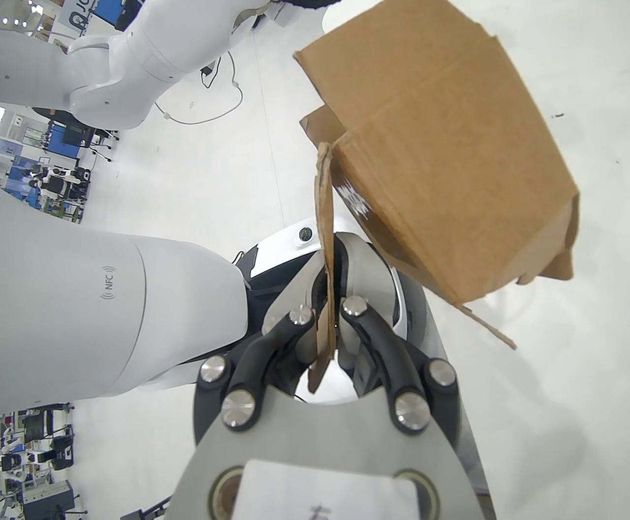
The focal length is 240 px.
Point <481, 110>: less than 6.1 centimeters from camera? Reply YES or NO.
NO
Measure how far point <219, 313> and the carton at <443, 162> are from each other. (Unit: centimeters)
37.7 centimeters
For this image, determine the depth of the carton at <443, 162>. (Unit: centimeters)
7.9 centimeters
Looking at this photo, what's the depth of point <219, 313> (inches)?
14.6 inches
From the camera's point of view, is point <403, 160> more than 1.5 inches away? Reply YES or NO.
YES
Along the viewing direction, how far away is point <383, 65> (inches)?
3.1 inches
